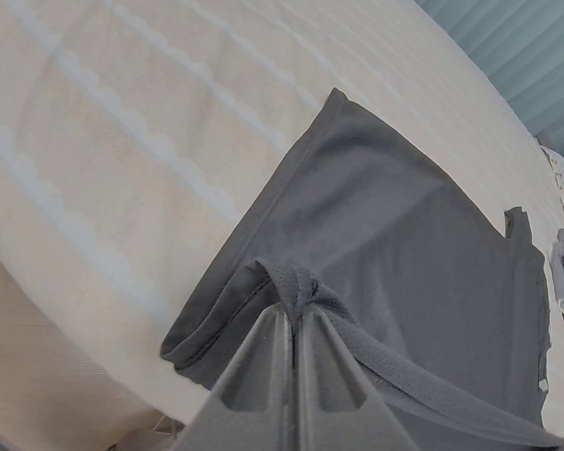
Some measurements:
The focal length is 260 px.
Input: Guess how far pixel x=471, y=383 is from the lens. (Unit: cm)
Output: about 22.1 centimetres
Input: Which is farther from the spot the photo was taken from, pixel x=133, y=191 or pixel x=492, y=277?
Output: pixel x=492, y=277
Input: Pixel x=121, y=50 is how far from the camera, in cm?
Output: about 16.9 centimetres
